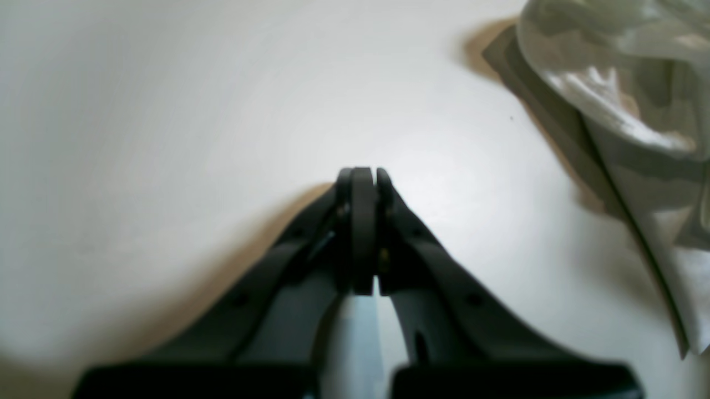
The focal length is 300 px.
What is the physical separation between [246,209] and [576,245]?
17.2 centimetres

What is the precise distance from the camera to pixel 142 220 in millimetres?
120

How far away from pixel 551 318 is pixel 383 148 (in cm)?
12.3

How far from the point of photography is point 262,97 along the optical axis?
0.140 meters

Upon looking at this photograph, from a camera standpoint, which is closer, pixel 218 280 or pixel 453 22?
pixel 218 280

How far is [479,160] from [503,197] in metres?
0.023

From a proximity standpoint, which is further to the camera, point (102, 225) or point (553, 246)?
point (553, 246)

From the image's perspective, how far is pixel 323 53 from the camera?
0.150m

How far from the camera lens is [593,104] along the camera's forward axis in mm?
161

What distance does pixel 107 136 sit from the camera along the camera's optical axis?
0.121 m

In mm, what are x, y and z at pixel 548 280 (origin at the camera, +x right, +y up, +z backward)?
(98, -41, -157)

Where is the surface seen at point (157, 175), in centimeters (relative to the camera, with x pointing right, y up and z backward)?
(-8.4, 1.1, -12.3)

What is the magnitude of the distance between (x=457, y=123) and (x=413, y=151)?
0.031m

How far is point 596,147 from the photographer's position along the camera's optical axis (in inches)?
6.95

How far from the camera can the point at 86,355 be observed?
108 millimetres

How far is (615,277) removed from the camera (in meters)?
0.166

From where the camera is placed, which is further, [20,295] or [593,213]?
[593,213]

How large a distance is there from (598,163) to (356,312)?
0.546 ft

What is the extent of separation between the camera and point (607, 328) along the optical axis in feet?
0.524

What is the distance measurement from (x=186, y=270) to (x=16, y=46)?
0.378 feet

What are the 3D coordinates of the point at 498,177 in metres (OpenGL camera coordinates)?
(0.074, 0.014, -0.161)
